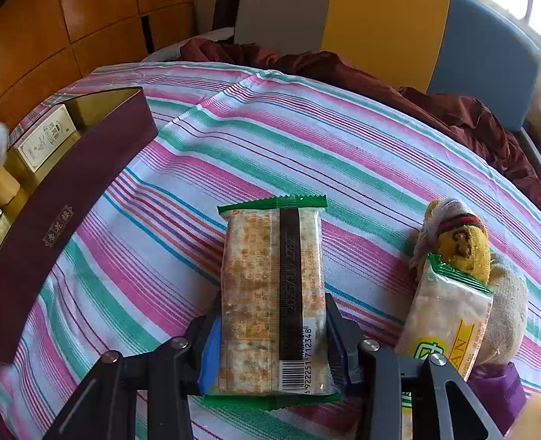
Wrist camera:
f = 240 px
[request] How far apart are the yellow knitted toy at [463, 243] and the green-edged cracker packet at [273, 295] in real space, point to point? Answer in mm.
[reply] around 103 mm
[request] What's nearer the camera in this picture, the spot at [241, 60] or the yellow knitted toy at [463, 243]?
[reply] the yellow knitted toy at [463, 243]
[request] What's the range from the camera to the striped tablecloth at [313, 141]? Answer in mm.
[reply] around 200 mm
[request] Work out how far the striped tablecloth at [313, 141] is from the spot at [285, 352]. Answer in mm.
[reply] around 171 mm
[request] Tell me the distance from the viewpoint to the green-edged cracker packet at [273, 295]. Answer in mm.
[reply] around 98 mm
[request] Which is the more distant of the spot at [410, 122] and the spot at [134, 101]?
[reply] the spot at [410, 122]
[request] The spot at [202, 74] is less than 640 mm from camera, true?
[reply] yep
